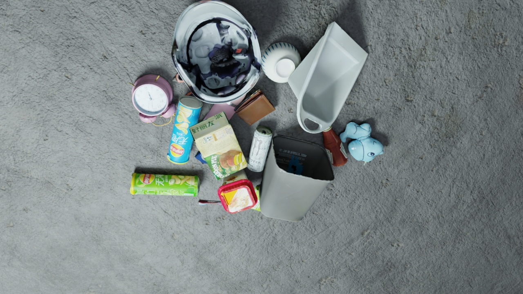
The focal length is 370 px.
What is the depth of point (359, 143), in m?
1.248
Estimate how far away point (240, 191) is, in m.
1.199
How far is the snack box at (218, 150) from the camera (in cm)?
114.6
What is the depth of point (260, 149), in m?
1.199
